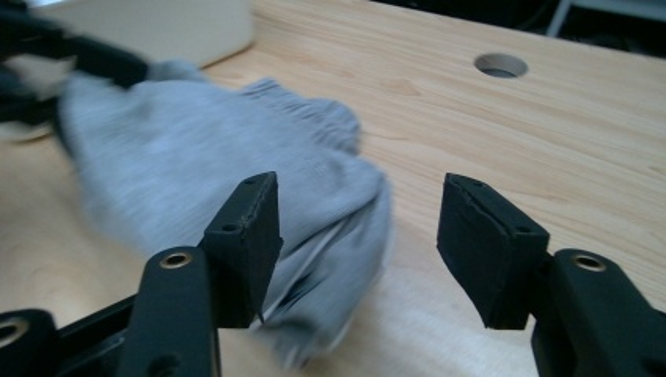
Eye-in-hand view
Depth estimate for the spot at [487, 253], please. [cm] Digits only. 7.9
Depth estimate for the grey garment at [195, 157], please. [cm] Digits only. 14.5
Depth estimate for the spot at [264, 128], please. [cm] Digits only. 16.4
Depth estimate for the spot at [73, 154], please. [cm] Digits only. 14.8
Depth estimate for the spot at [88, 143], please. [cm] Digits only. 14.2
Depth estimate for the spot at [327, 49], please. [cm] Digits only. 37.3
